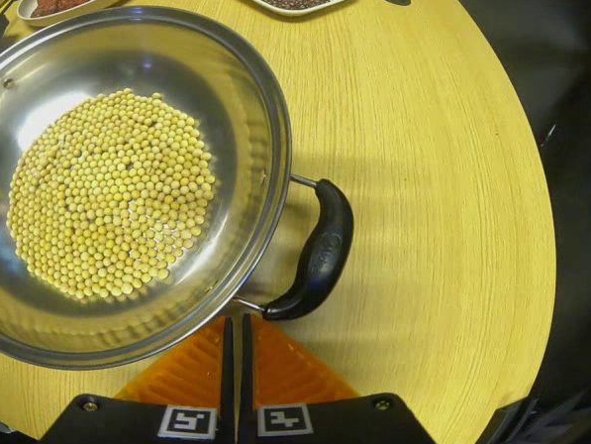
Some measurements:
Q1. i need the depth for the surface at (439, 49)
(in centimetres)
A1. 30.3 cm

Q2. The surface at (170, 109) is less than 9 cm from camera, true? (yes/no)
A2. no

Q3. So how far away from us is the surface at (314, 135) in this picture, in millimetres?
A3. 243 mm

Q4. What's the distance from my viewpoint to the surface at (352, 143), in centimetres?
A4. 24.5 cm

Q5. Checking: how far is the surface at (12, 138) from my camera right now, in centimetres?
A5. 17.7 cm

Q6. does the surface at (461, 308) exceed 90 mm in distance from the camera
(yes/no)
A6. yes

